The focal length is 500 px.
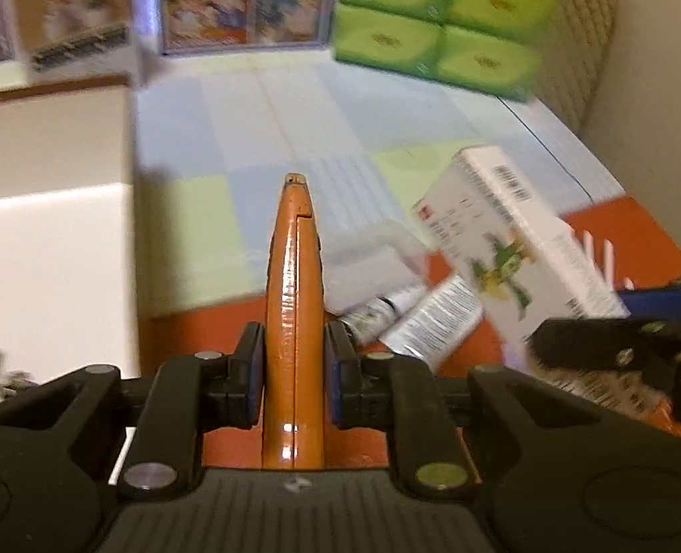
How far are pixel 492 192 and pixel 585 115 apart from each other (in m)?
1.06

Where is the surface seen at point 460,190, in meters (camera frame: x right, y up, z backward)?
(0.050, 0.035, -0.202)

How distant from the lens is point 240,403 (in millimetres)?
101

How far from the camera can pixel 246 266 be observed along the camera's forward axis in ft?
1.29

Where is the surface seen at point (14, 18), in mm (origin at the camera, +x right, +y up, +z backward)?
(-311, 239, -353)

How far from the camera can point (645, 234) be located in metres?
0.48

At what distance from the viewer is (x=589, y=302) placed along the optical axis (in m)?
0.17

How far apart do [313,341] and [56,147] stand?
0.35m

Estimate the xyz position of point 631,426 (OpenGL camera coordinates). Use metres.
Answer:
(0.048, -0.026, -0.070)

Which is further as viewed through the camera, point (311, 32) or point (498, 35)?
point (311, 32)

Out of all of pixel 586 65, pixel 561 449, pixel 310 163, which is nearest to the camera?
pixel 561 449

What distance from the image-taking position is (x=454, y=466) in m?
0.07

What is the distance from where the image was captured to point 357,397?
10.4 cm

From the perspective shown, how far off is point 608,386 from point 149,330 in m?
0.29

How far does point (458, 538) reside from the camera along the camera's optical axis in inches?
2.11

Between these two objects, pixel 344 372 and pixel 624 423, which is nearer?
pixel 624 423

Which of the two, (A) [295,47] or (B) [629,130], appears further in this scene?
(B) [629,130]

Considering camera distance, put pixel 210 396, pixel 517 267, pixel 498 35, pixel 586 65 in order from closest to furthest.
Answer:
pixel 210 396 < pixel 517 267 < pixel 498 35 < pixel 586 65

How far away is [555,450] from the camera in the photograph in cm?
6.7

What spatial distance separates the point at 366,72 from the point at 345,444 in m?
0.47

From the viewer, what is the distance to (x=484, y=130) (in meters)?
0.55

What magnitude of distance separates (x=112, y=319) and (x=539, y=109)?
56.7cm

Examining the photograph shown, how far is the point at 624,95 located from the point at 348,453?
1005 millimetres
